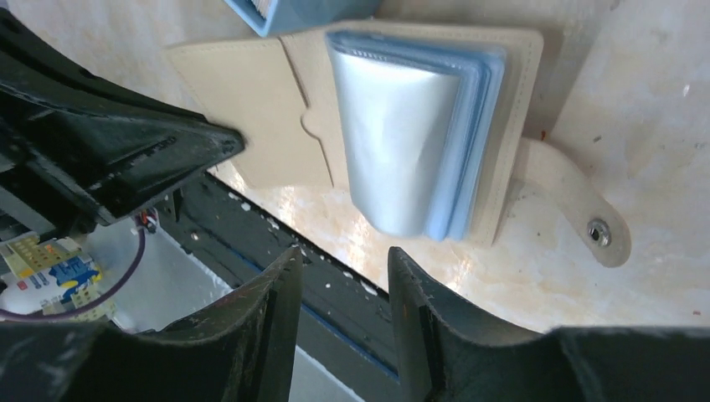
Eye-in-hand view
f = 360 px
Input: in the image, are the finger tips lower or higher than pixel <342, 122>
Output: In the image, the finger tips appear lower than pixel <342, 122>.
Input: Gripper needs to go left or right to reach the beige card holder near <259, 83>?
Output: For the beige card holder near <259, 83>, it's left.
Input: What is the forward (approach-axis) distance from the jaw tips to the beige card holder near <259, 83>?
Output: The beige card holder near <259, 83>: 81 millimeters.
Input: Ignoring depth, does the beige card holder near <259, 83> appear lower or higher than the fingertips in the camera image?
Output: In the camera image, the beige card holder near <259, 83> appears higher than the fingertips.
